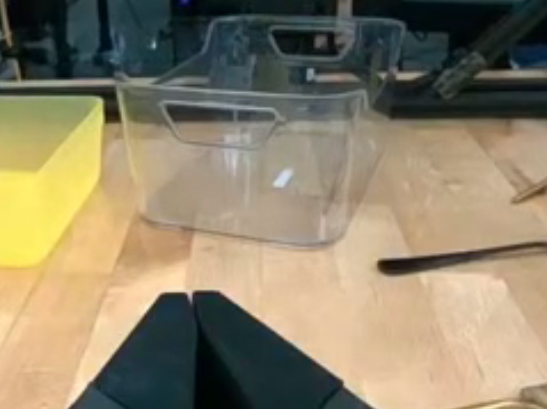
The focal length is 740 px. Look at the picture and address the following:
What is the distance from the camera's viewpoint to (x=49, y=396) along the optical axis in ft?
1.167

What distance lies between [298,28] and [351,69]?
0.184 ft

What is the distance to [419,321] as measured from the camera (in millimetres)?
432

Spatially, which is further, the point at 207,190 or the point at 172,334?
the point at 207,190

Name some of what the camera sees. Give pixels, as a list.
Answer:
- clear tray (259, 129)

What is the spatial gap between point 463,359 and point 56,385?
0.677 ft

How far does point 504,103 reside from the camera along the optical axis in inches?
29.90

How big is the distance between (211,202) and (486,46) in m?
0.367

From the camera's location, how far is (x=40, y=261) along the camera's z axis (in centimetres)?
47.8

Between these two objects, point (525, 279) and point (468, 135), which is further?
point (468, 135)

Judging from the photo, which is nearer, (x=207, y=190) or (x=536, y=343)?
(x=536, y=343)

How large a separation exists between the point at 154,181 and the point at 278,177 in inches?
3.51

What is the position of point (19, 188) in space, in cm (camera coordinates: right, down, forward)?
(-15.7, -1.0, 44.1)

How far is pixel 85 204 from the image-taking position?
563 millimetres

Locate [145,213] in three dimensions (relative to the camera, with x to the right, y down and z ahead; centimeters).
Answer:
(-9.4, 0.7, 53.3)

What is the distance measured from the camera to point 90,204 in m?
0.563

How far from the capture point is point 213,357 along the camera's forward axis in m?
0.084

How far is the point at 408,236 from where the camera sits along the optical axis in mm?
525
